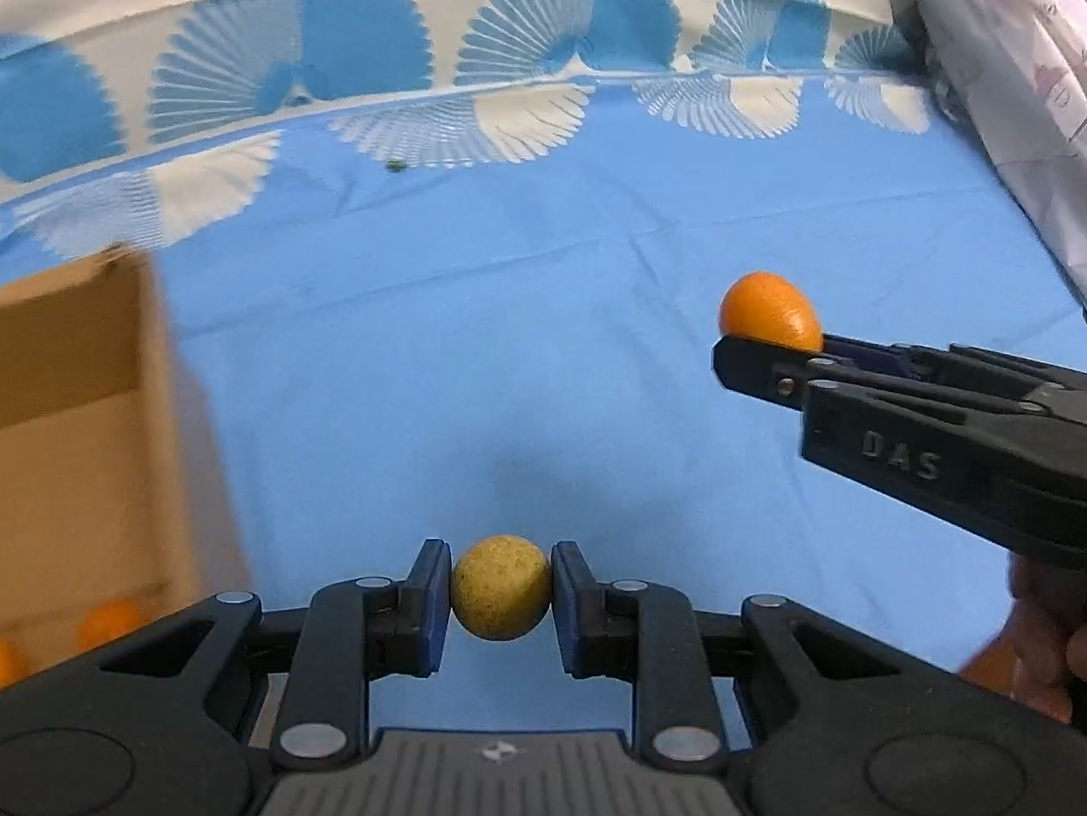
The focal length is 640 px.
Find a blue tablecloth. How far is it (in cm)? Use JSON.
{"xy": [607, 309], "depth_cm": 43.4}
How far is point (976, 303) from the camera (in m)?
0.49
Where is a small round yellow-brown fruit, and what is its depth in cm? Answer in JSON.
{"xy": [502, 598], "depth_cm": 12.4}
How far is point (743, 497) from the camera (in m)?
0.36
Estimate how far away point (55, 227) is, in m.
0.43
